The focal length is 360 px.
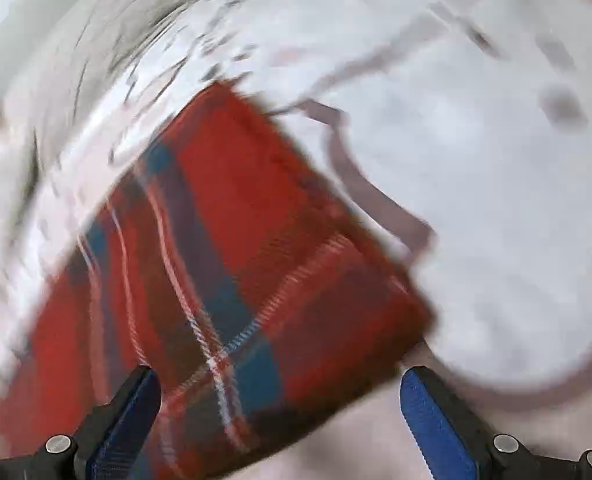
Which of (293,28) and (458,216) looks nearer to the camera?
(458,216)

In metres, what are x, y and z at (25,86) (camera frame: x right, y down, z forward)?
(-0.675, -0.416, 0.658)

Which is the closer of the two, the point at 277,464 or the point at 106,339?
the point at 277,464

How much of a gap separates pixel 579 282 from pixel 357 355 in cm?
9.1

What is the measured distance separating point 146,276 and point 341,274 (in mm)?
133

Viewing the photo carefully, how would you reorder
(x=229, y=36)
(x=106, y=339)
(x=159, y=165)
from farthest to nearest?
(x=229, y=36), (x=159, y=165), (x=106, y=339)

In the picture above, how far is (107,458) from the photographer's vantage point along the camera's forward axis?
2.44 inches

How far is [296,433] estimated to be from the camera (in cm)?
13.5

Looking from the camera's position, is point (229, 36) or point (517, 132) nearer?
point (517, 132)

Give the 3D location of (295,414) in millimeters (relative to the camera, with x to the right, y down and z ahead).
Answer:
(0, 69, 131)

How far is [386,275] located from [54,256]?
0.440 metres

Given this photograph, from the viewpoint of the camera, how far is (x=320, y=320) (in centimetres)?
13.9

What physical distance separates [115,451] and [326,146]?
17.7cm

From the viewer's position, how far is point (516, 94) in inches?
5.67

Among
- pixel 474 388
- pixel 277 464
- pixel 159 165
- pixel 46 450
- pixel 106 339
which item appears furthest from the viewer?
pixel 159 165

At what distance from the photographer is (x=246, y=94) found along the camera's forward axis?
10.79 inches

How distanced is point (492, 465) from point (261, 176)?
171 millimetres

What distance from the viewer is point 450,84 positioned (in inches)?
6.66

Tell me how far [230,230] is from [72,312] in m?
0.178

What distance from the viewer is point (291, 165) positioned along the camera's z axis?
7.52 inches

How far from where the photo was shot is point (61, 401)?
0.720ft

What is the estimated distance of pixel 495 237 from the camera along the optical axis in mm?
127

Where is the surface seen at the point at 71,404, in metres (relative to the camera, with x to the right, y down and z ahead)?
(-0.168, 0.120, 0.209)
